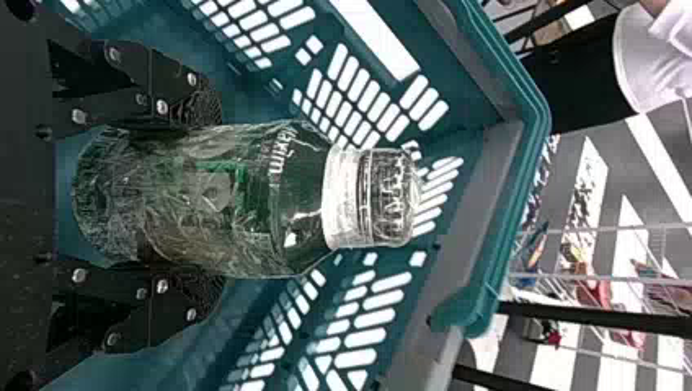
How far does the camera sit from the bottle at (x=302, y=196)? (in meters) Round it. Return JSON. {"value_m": 0.14}
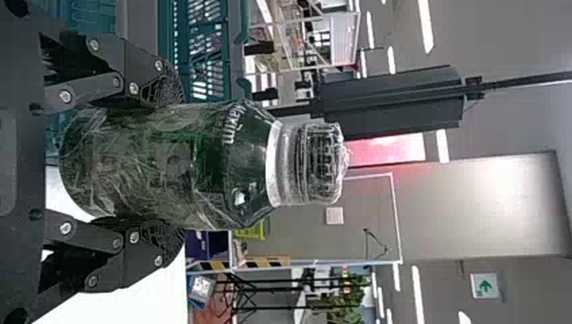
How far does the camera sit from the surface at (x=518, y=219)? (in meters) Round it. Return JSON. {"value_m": 2.01}
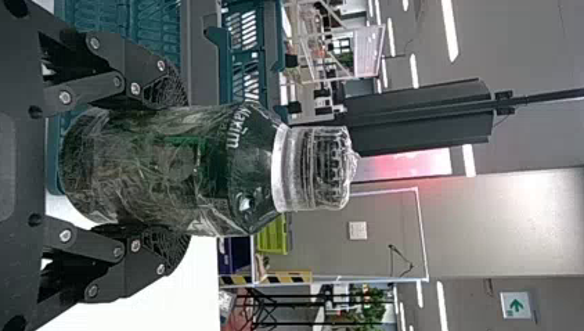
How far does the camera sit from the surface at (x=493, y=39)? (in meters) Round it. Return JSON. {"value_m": 3.08}
